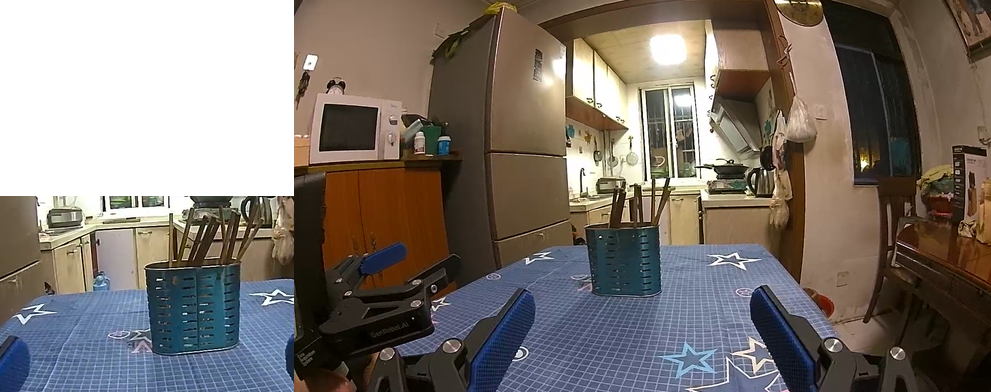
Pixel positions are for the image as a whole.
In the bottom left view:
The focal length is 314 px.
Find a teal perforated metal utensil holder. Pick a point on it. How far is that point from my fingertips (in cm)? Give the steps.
Where the fingertips would meet: at (156, 333), depth ≈ 13.1 cm
Teal perforated metal utensil holder: at (194, 308), depth ≈ 46.9 cm
Ahead = object depth − fingertip depth = 46.9 − 13.1 = 33.8 cm
Right of the fingertips ≈ 5.6 cm
Down from the fingertips ≈ 5.1 cm
Distance = √(ahead² + right² + down²) = √(33.8² + 5.6² + 5.1²) = 34.6 cm
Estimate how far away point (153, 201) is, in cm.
369.0
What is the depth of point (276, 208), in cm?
176.3
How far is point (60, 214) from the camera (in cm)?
312.0
